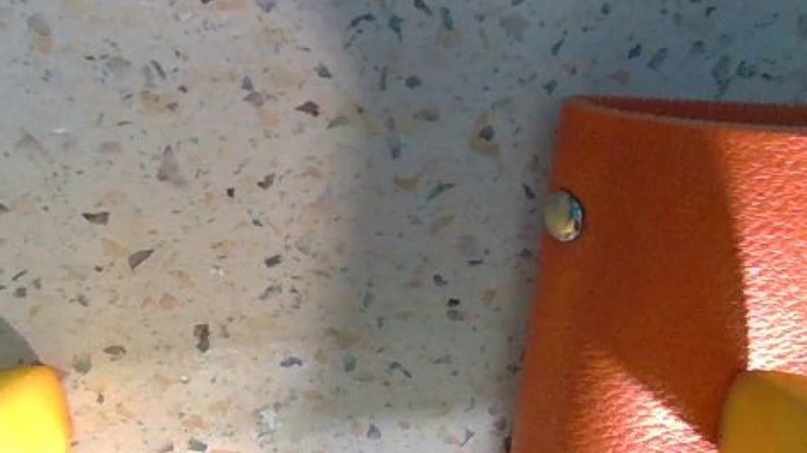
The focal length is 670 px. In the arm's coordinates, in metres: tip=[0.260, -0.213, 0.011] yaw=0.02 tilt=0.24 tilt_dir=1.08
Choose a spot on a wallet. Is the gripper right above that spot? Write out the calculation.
Wallet: at (752, 235)
Spot straight below the gripper: (387, 385)
Gap right in the image: about 0.044 m
Gap up in the image: about 0.027 m
Image right, in the arm's axes = (cos(yaw), sin(yaw)) = (cos(0.02), sin(0.02)) = (1.000, 0.020)
Image up, in the arm's axes = (-sin(yaw), cos(yaw)) = (-0.020, 1.000)
Move = gap right * image right + gap up * image up = 0.044 * (1.000, 0.020) + 0.027 * (-0.020, 1.000) = (0.043, 0.028) m
New position = tip + move = (0.260, -0.213) + (0.043, 0.028) = (0.303, -0.185) m
Distance to move = sqrt(0.043^2 + 0.028^2) = 0.051 m
Lined up (within 0.02 m)? 0.051 >= 0.02, so no
